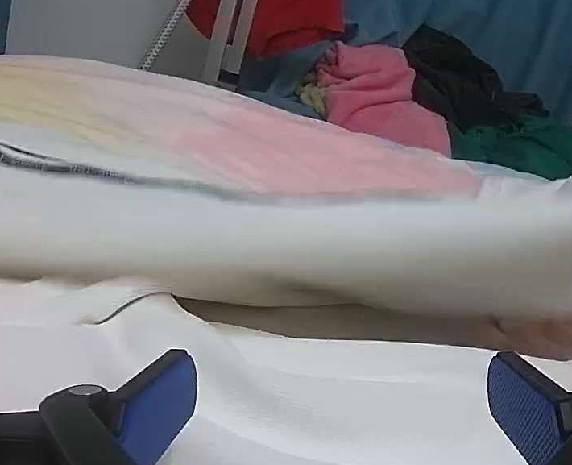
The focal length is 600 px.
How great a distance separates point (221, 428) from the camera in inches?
9.03

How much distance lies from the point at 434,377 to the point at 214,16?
1.212 metres

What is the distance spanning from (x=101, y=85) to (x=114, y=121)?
0.085m

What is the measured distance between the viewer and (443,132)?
137.4cm

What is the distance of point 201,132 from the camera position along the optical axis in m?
0.533

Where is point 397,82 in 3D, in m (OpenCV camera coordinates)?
(0.278, -0.379, 1.474)

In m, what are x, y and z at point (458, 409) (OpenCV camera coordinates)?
(0.082, 0.087, 0.276)

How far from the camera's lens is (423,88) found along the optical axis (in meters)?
1.489

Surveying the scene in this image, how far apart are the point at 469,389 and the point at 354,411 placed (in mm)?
69

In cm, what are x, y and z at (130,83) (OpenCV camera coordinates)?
(-16.2, -15.2, 59.5)

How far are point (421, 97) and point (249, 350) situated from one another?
131.8 centimetres

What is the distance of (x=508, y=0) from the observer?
166.5 cm

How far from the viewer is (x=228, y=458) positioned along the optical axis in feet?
0.710

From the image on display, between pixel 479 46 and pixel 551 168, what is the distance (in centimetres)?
59.5

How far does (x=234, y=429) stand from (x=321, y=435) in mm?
37

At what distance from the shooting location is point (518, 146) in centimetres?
134.2

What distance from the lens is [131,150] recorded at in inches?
17.98

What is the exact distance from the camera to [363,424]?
254 mm
